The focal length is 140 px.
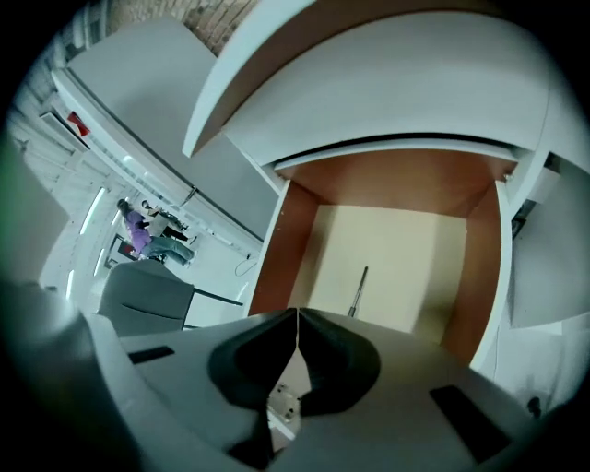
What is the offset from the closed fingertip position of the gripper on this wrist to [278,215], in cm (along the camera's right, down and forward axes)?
(-2.3, -9.4, 11.9)

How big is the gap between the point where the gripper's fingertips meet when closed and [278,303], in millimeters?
171

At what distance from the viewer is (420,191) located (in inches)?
5.38

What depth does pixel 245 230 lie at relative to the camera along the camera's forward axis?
0.609 m

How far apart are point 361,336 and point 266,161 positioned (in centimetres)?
22.1

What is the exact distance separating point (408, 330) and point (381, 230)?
161 millimetres

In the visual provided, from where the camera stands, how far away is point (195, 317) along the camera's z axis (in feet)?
4.493

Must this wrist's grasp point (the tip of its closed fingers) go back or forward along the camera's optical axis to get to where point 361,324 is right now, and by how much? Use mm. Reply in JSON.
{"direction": "back", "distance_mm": 30}

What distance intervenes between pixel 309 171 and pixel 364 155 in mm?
85

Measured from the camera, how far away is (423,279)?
15.6cm

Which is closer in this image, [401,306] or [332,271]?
[401,306]

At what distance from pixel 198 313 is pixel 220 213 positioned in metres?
1.594

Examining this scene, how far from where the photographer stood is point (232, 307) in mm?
1143

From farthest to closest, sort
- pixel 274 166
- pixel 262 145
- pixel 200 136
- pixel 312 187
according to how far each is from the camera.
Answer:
1. pixel 312 187
2. pixel 274 166
3. pixel 262 145
4. pixel 200 136

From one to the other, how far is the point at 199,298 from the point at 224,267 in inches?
22.89

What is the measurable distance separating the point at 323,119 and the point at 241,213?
53.7 centimetres

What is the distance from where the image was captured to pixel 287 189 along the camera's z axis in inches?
8.95

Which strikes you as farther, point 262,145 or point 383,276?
point 383,276

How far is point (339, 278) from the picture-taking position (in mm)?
233

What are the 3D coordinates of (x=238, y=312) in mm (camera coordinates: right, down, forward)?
(-518, 637, 1096)

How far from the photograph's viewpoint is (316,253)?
27.3 cm

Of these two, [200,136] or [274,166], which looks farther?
[274,166]

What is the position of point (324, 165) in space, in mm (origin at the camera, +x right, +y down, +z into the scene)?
(36, -98, 168)

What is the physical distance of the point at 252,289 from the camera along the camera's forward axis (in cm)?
21.9

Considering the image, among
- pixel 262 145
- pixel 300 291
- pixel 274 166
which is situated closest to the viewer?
pixel 262 145

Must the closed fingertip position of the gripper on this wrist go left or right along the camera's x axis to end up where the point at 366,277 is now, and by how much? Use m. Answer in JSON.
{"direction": "right", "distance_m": 0.120}

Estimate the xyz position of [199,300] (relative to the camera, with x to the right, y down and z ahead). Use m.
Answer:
(-1.206, 0.757, 1.437)
